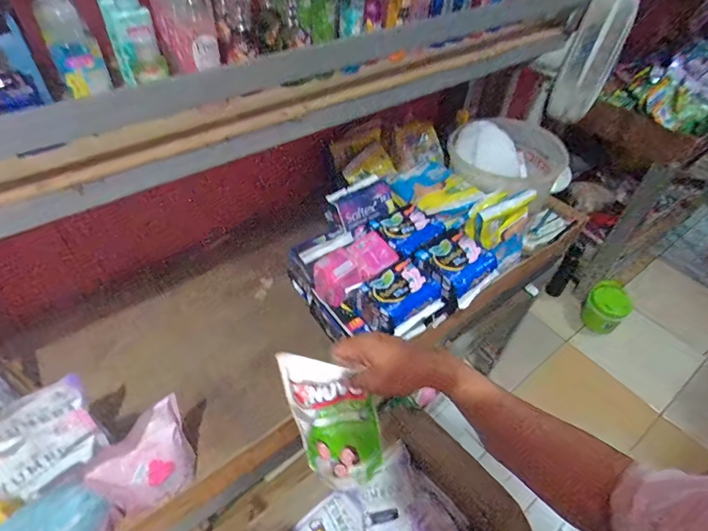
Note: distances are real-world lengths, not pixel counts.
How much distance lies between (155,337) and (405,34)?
0.720m

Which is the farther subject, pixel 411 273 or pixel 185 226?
pixel 185 226

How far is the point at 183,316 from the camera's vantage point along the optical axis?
0.843 meters

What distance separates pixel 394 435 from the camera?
2.850 ft

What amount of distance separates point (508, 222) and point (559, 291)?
1.171 m

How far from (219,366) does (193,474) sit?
21.9 cm

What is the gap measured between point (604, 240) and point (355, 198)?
1.391 metres

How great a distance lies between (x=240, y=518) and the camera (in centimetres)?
87.4

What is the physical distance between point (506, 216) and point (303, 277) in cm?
40.8

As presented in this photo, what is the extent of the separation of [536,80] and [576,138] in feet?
1.133

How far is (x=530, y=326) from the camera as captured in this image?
1.803m

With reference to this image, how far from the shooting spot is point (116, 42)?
52.5 centimetres

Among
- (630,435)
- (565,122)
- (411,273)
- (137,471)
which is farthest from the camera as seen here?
(630,435)

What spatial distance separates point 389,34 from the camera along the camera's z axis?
0.691 m

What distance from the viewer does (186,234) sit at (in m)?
0.854

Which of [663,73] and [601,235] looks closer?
[663,73]

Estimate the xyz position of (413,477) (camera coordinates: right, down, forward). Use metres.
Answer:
(0.119, 0.422, 0.838)

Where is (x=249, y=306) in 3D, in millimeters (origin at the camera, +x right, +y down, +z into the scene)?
(-217, 86, 873)

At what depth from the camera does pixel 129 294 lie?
0.820 meters

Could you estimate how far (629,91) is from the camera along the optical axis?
1.476m

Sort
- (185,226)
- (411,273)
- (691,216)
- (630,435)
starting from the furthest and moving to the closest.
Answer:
(691,216), (630,435), (185,226), (411,273)

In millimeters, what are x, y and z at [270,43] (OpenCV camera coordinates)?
(-124, -329, 622)

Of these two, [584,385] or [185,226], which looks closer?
[185,226]
